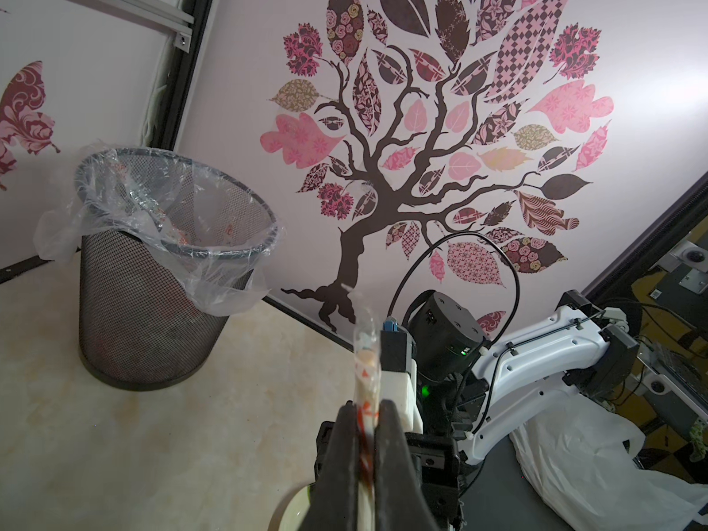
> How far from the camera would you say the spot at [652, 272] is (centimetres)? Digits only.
68.4
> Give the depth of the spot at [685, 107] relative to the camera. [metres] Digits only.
0.533
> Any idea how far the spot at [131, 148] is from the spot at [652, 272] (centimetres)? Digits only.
106.3
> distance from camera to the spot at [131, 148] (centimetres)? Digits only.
41.3
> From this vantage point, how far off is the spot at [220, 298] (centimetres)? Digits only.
39.4
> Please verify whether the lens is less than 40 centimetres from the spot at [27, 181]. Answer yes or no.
no
